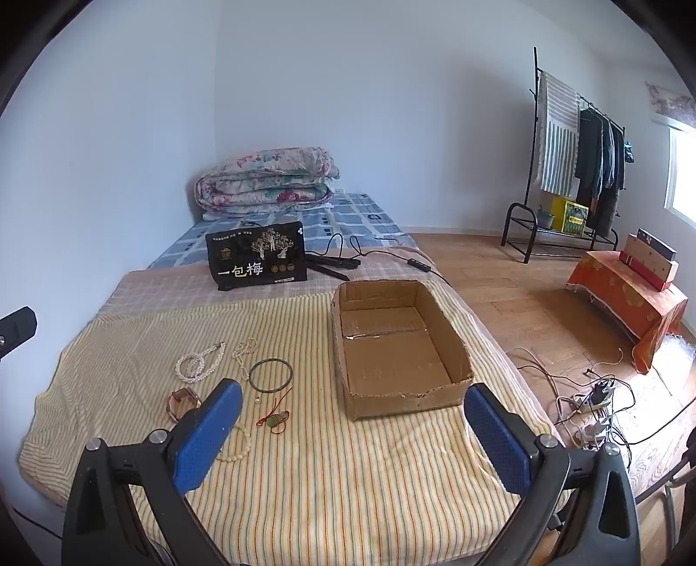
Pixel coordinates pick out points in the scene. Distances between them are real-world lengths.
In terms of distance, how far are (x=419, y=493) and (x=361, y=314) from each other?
34.2cm

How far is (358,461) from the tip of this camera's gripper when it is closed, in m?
0.216

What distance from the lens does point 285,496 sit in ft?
0.789

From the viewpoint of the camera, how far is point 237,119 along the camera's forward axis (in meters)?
1.316

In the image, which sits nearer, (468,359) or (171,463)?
(171,463)

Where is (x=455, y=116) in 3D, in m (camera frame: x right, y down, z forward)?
(0.757, -1.341, 1.466)

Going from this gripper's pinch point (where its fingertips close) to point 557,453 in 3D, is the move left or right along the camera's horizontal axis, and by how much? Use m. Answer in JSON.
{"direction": "right", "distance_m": 0.061}

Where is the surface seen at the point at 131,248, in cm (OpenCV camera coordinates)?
(-76.0, -19.2, 69.1)

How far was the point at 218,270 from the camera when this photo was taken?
581mm

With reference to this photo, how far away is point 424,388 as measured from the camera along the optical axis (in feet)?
1.195

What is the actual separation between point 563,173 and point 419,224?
4.254 ft

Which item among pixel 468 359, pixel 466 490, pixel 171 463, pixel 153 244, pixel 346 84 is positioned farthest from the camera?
pixel 346 84

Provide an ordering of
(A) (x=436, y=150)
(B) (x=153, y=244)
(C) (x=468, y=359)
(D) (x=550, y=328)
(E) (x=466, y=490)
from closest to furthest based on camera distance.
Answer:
1. (E) (x=466, y=490)
2. (C) (x=468, y=359)
3. (B) (x=153, y=244)
4. (D) (x=550, y=328)
5. (A) (x=436, y=150)

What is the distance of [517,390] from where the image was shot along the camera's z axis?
1.167 ft

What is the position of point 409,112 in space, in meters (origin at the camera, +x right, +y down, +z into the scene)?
(0.403, -1.288, 1.445)

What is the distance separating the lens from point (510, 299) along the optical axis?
1.193m

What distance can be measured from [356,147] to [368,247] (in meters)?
1.129

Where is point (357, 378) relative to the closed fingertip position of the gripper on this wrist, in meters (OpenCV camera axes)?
(0.011, 0.074, 0.258)

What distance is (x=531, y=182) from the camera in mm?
1485

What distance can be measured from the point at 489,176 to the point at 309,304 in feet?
6.406

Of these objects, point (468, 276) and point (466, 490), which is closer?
point (466, 490)

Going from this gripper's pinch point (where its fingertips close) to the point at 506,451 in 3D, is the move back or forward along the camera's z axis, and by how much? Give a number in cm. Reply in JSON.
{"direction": "back", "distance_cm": 6.4}

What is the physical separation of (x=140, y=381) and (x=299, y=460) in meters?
0.320

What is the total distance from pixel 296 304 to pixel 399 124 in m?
1.589

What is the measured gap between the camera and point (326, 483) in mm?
258

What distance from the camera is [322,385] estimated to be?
0.384 m
